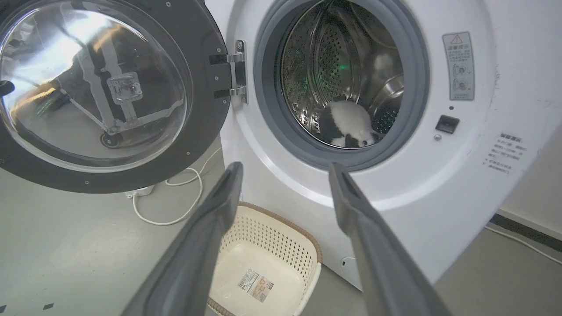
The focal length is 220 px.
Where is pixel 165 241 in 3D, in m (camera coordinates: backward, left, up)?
(-0.666, 0.359, -0.266)

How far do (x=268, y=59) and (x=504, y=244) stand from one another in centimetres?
94.1

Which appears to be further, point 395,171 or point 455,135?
point 395,171

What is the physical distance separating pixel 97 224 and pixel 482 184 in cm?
101.6

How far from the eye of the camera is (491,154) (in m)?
0.25

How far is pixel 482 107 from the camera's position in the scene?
0.25m

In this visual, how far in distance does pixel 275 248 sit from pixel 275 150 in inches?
11.25

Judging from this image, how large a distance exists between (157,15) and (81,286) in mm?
699

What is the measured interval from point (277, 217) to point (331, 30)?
0.61 m

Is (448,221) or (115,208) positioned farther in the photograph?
(115,208)

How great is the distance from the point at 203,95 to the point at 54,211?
795mm

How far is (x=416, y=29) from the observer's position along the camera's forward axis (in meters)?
0.27

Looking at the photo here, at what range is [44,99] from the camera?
0.31 m

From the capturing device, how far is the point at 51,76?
0.30 meters

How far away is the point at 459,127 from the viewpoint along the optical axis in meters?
0.28

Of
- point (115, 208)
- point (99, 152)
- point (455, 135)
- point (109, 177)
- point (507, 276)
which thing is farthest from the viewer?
point (115, 208)

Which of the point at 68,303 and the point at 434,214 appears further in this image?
the point at 68,303

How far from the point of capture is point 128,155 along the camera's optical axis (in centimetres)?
40.0

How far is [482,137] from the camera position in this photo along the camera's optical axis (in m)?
0.25

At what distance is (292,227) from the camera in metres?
0.55

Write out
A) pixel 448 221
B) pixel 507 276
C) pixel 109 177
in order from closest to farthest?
1. pixel 448 221
2. pixel 109 177
3. pixel 507 276

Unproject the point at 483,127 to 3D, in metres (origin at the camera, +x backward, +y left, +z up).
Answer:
(-0.248, -0.245, 0.036)

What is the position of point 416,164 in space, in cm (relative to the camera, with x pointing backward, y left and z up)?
(-33.3, -21.5, -1.2)
